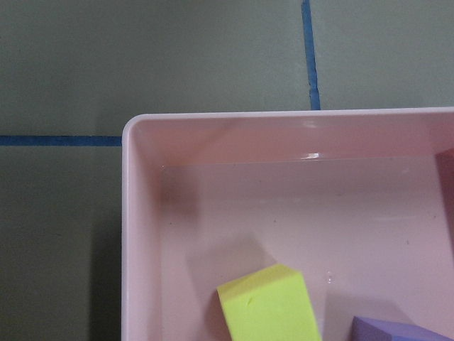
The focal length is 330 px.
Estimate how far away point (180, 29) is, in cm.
35.0
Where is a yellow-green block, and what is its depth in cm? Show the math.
Location: (269, 307)
Opposite edges: (226, 324), (309, 299)
Size in the image = √((309 − 226)² + (324 − 299)²) = 87 px
Physical size ≈ 6.3 cm
Distance from the camera = focal length × physical size ÷ size in the image = 330 × 6.3 ÷ 87 = 23.9 cm
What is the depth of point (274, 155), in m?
0.31
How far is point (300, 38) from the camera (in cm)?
35.9
